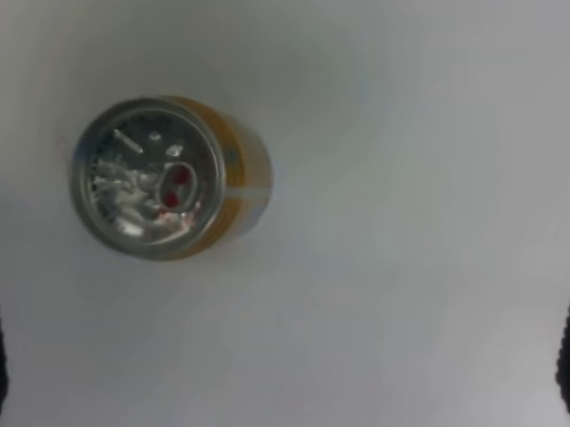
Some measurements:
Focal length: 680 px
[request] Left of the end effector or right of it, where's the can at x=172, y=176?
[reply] left
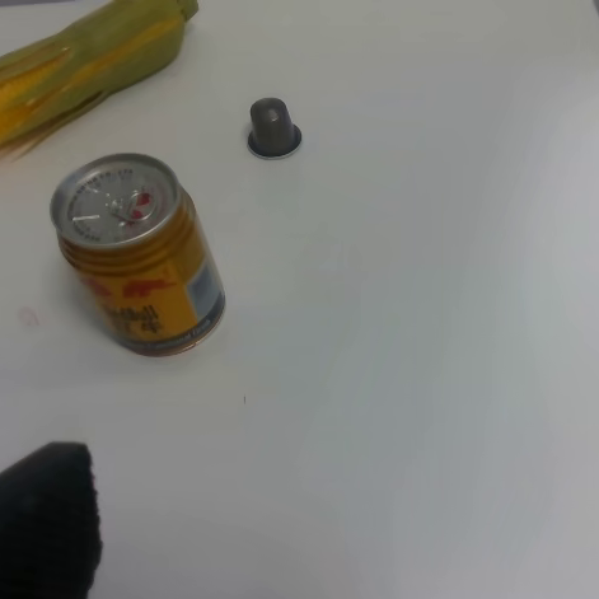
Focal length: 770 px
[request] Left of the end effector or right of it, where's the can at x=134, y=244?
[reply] left
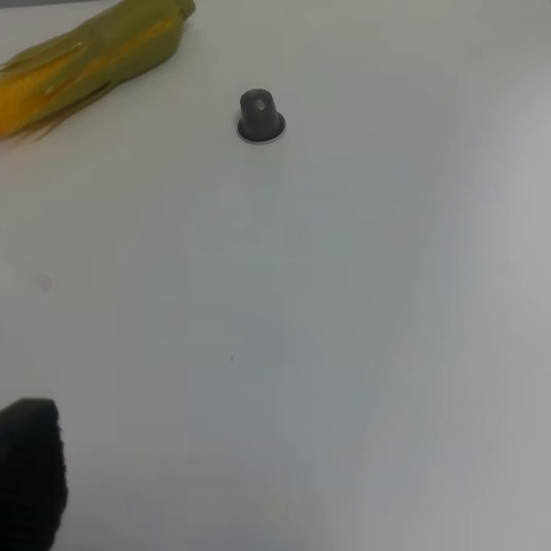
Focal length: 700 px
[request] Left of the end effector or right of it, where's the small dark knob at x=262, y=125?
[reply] left
